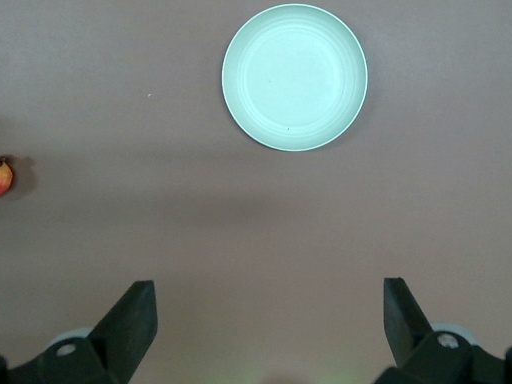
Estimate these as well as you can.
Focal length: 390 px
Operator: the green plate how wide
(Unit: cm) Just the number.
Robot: 22.5
